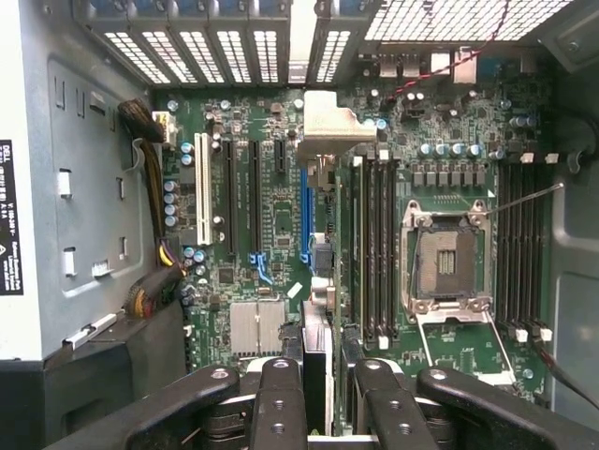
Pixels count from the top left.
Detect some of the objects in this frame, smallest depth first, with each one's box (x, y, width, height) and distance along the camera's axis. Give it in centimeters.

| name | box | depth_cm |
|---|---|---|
| black cable bundle | [118, 98, 67, 220] | 23.1 |
| black cable bundle | [533, 338, 66, 72] | 28.7 |
| green motherboard | [155, 60, 396, 339] | 29.8 |
| metal CPU socket | [416, 228, 61, 70] | 30.7 |

